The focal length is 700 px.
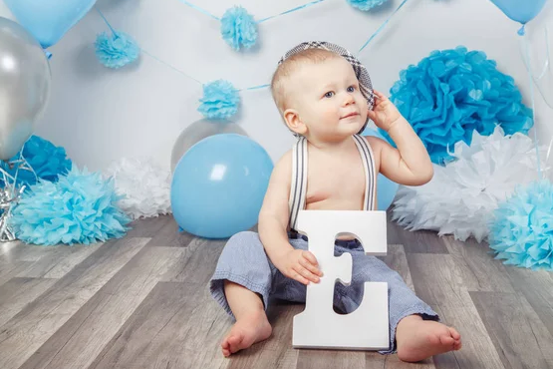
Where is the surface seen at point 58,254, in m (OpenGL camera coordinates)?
(-0.63, -0.20, -2.03)

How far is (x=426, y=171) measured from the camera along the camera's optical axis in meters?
1.56

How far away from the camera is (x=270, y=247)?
1.45m

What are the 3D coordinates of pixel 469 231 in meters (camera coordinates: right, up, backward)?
(0.59, -0.14, -2.13)

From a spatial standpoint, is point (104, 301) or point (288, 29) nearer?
point (104, 301)

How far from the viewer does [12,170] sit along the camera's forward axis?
7.54 feet

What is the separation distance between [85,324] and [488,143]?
4.50ft

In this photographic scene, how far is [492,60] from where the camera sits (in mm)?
2505

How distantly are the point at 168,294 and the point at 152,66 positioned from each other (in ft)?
4.36

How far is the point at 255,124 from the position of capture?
2.76 meters

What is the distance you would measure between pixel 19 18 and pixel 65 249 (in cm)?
73

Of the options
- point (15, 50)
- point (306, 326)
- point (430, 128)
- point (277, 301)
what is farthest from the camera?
point (430, 128)

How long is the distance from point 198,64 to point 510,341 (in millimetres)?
1743

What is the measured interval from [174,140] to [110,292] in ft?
4.02

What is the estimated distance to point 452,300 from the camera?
5.31 ft

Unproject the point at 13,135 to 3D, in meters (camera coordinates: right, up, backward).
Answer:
(-0.74, 0.14, -1.98)

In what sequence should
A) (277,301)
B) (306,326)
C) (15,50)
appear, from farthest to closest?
(15,50) > (277,301) > (306,326)

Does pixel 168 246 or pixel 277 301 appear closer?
pixel 277 301

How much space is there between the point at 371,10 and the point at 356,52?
0.16 metres

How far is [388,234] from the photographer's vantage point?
222 cm

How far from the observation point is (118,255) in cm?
202

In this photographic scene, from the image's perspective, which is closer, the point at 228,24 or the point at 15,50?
the point at 15,50

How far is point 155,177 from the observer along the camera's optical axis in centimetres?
260
